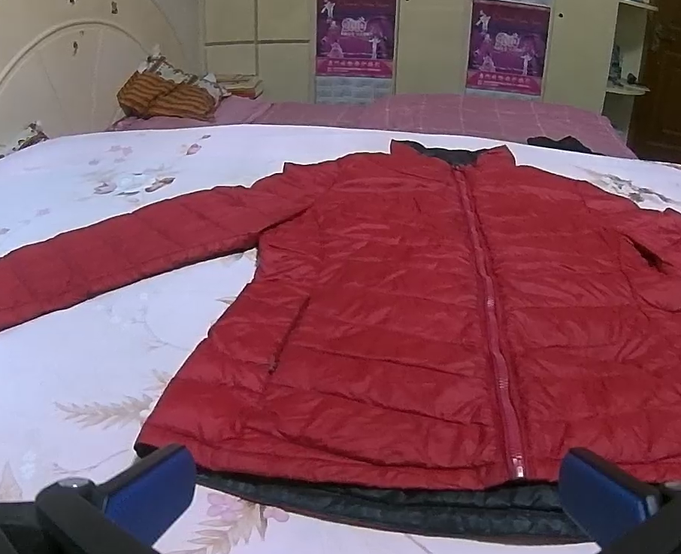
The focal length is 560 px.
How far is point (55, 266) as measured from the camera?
1.881 feet

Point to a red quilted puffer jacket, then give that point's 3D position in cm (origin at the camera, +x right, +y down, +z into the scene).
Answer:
[446,320], at (9.2, 3.7, 48.0)

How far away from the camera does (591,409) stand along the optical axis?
1.230 ft

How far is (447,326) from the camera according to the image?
474mm

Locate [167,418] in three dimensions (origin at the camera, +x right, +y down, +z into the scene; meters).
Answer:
(-0.121, 0.097, 0.370)

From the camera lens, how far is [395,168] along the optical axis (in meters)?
0.796

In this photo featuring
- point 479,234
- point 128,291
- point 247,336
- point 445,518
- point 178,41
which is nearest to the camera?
point 445,518

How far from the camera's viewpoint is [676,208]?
78.8 centimetres

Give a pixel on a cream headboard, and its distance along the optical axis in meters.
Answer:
[40,56], 1.496 meters

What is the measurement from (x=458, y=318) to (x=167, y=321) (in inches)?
10.34

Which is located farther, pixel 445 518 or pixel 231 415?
pixel 231 415

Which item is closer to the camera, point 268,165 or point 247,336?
point 247,336

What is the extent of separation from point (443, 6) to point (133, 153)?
7.636 feet

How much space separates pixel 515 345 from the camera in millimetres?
452

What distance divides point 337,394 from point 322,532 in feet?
0.363

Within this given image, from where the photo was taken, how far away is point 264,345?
451 millimetres

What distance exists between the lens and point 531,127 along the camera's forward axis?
211.5 cm

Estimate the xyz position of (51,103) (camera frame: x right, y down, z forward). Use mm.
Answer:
(-943, -576, 1597)

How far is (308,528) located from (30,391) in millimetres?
262

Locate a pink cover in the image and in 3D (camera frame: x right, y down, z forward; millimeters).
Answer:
[431, 113], at (369, -680, 2236)

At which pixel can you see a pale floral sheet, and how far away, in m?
(18, 410), 0.386 m
